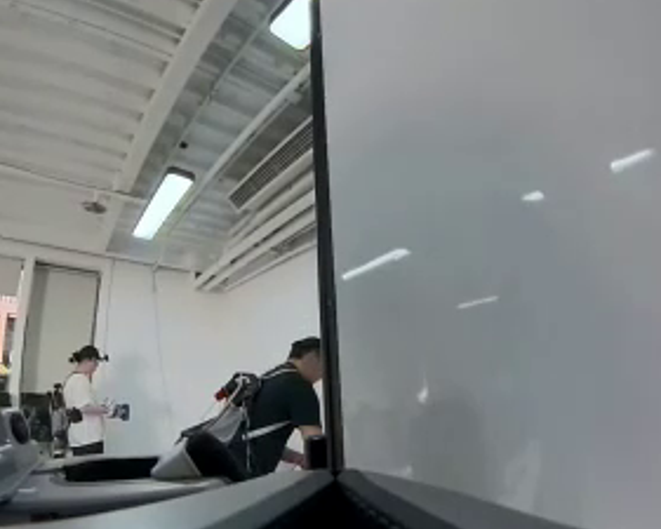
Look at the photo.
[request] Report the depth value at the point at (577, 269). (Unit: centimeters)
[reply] 16.6
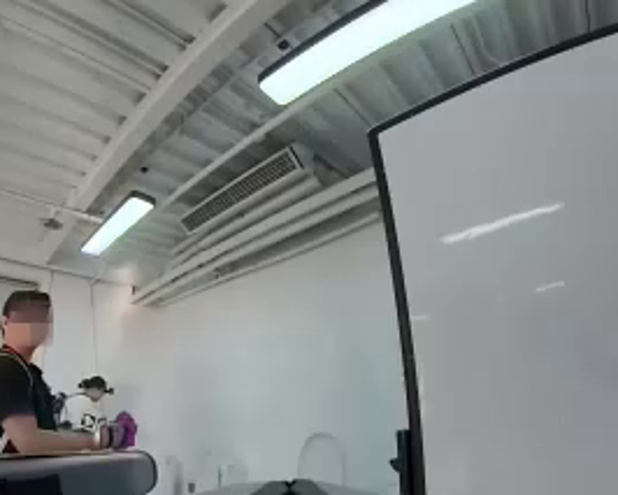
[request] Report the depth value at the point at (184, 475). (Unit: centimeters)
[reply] 313.4
